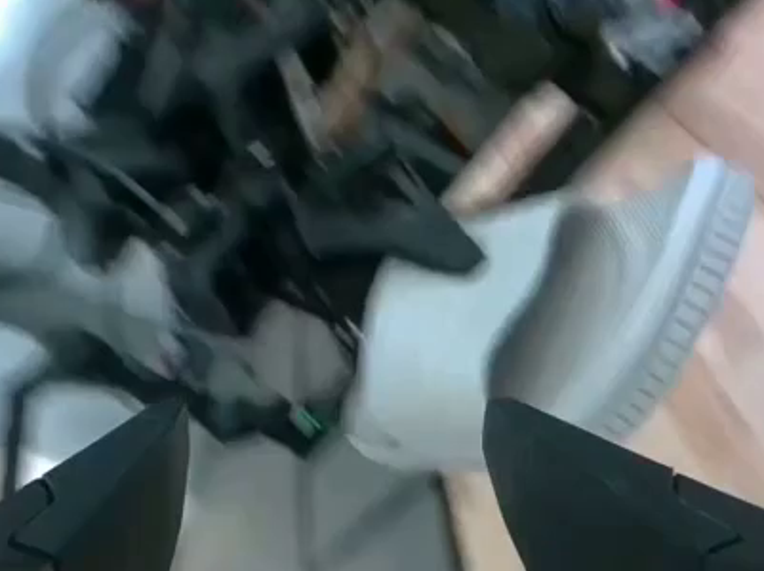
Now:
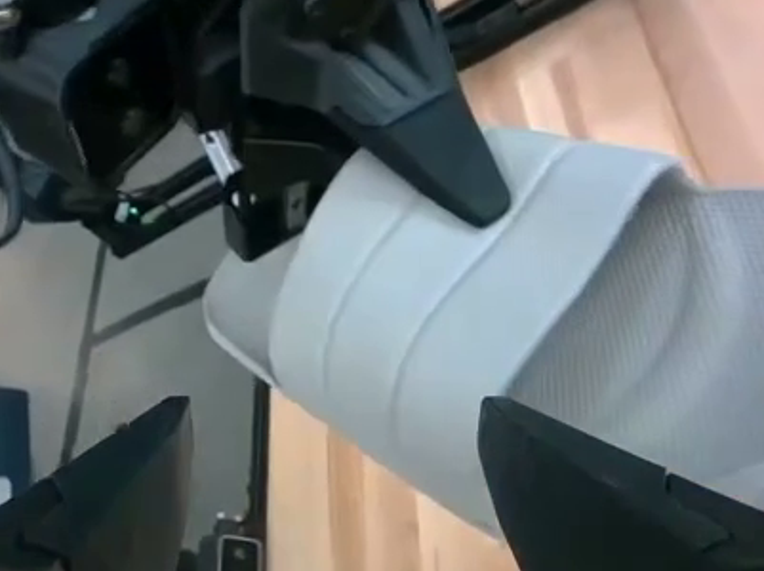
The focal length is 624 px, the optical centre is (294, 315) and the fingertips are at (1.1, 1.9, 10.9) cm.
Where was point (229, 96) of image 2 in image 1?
[311, 262]
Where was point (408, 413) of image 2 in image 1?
[434, 398]
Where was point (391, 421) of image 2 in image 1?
[431, 408]
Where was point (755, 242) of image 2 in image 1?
[645, 223]
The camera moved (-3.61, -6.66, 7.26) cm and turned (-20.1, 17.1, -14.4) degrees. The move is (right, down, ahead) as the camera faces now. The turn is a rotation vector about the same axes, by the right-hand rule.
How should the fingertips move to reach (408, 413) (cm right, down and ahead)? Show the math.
Same point in image 1: (434, 398)
Lens distortion: small
Without the rotation = (434, 398) rotated by (20.1, -17.1, 14.4) degrees = (249, 186)
Disparity in y = 186 - 413 = -227 px
Pixels from centre = 186 - 315 = -129 px
Depth = (focal length × move down - pixels from centre × move ahead) / disparity = (624 × (-6.66) - (-129) × 7.26) / (-227) = (-4155.84 - (-936.54)) / (-227) = -3219.3 / (-227) = 14.2 cm
Right of the camera = (x - centre x) × depth / focal length = (408 - 294) × 14.2 / 624 = 2.6 cm
Down from the camera = (y - centre y) × depth / focal length = (413 - 315) × 14.2 / 624 = 2.2 cm
From the fingertips = (right, down, depth) - fingertips = (2.6, 2.2, 14.2) - (1.1, 1.9, 10.9) = (1.5, 0.3, 3.3) cm
Is that point where the fingertips would close? no
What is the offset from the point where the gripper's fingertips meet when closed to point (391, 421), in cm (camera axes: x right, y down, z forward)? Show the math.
Same point in image 1: (431, 408)
Lens distortion: small
Without the rotation = (431, 408) rotated by (20.1, -17.1, 14.4) degrees = (243, 195)
Disparity in y = 195 - 421 = -226 px
Pixels from centre = 195 - 315 = -120 px
Depth = (focal length × move down - pixels from centre × move ahead) / disparity = (624 × (-6.66) - (-120) × 7.26) / (-226) = (-4155.84 - (-871.2)) / (-226) = -3284.64 / (-226) = 14.5 cm
Right of the camera = (x - centre x) × depth / focal length = (391 - 294) × 14.5 / 624 = 2.3 cm
Down from the camera = (y - centre y) × depth / focal length = (421 - 315) × 14.5 / 624 = 2.5 cm
From the fingertips = (right, down, depth) - fingertips = (2.3, 2.5, 14.5) - (1.1, 1.9, 10.9) = (1.2, 0.6, 3.6) cm
Is that point where the fingertips would close? no
